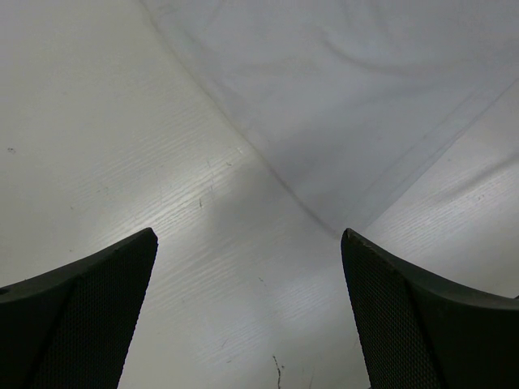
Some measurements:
Question: Give me the range from the camera to the clothing at [348, 98]. [centimeters] Number only.
Answer: 33.0

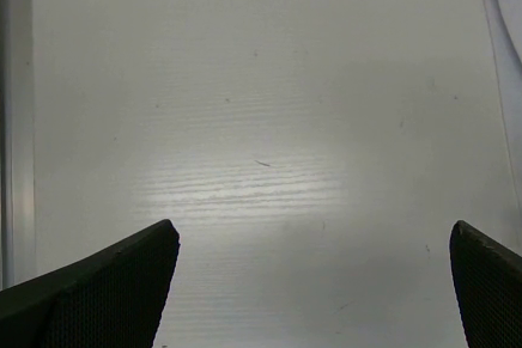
Question: Give me the range from the camera to the thin metal rail at [12, 87]. [centimeters] Number only.
Answer: 36.1

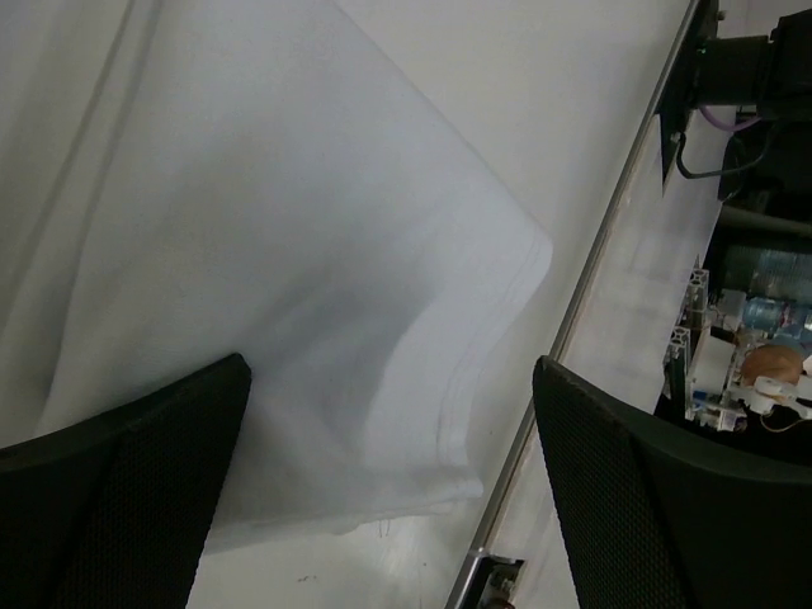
Question: Give me the range from the camera to the thin metal rail at [582, 282]. [centimeters] Number only.
Answer: 40.3

